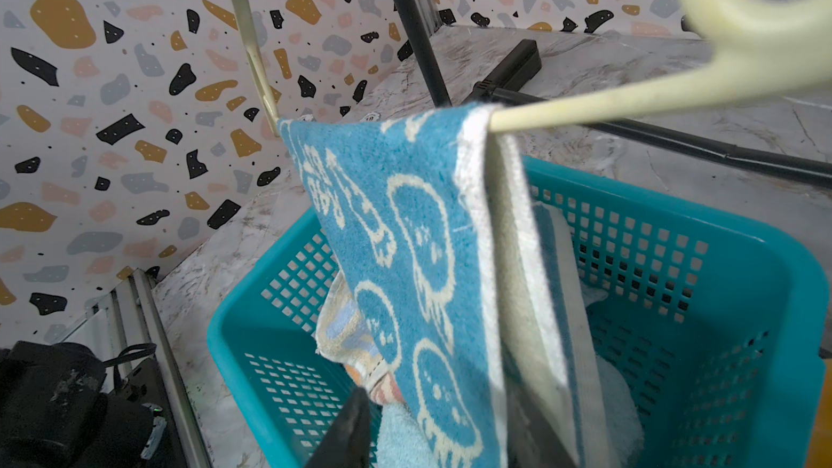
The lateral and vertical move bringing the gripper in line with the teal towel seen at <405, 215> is 1.2 cm left and 3.1 cm up.
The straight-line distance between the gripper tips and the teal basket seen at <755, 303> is 21.3 cm.
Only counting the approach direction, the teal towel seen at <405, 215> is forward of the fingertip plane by 4.2 cm.
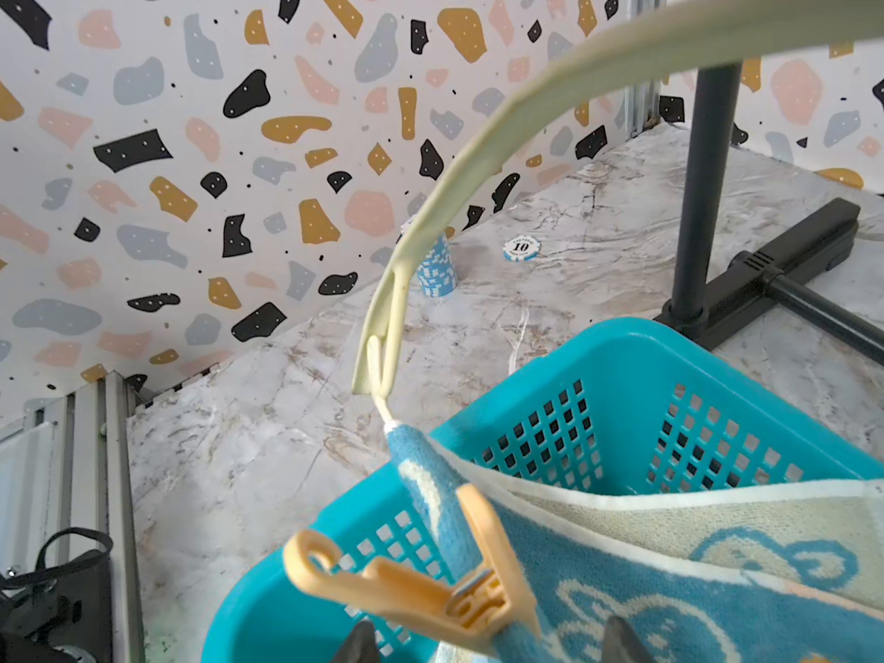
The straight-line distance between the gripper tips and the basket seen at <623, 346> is 19.8 cm.
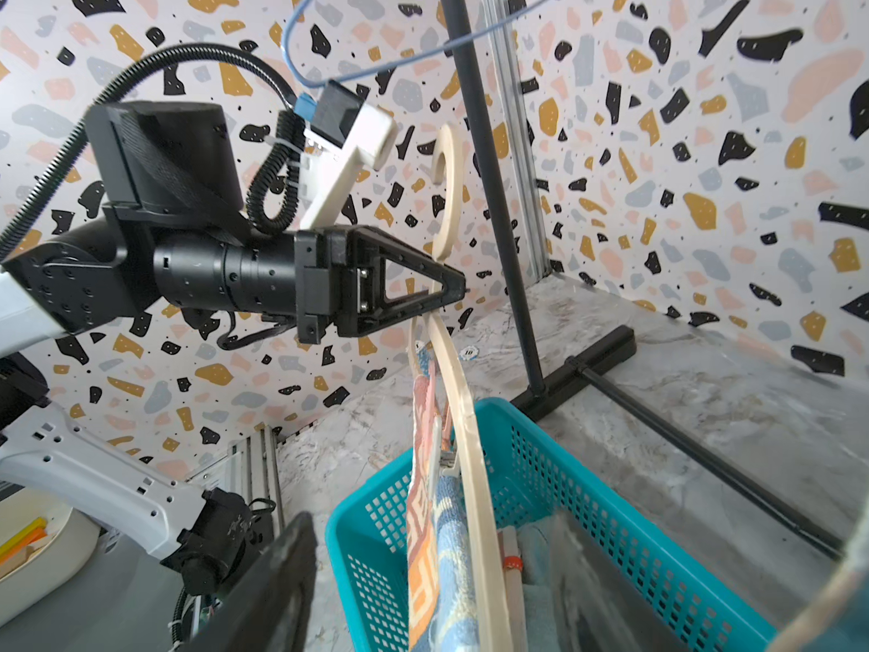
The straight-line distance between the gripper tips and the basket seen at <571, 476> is 34.3 cm.
